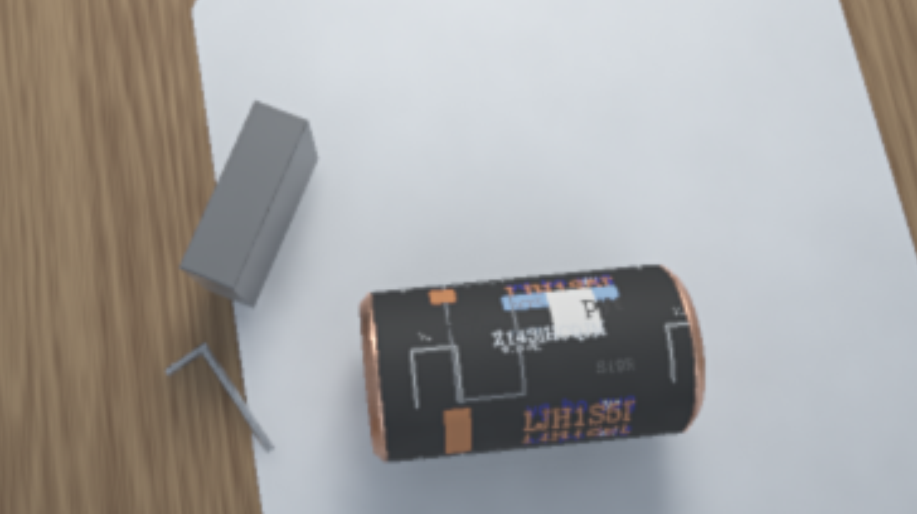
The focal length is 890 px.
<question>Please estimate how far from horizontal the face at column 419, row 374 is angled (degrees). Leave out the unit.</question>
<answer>5</answer>
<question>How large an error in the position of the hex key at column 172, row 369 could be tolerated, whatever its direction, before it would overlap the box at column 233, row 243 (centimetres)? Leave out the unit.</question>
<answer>2</answer>
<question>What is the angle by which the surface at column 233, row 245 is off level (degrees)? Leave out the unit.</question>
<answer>1</answer>
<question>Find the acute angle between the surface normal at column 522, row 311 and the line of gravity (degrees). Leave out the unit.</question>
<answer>30</answer>
